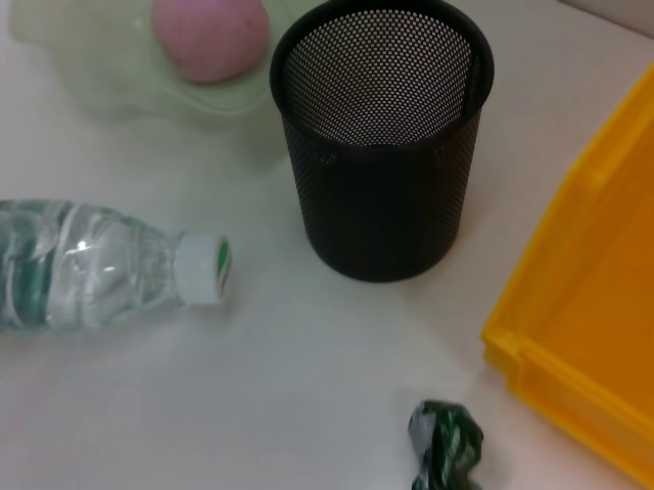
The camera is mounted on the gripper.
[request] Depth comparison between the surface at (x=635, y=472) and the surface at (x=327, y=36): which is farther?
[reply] The surface at (x=327, y=36)
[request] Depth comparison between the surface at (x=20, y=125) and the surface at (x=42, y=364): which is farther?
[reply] The surface at (x=20, y=125)
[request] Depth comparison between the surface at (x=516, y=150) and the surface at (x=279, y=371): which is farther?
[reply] The surface at (x=516, y=150)
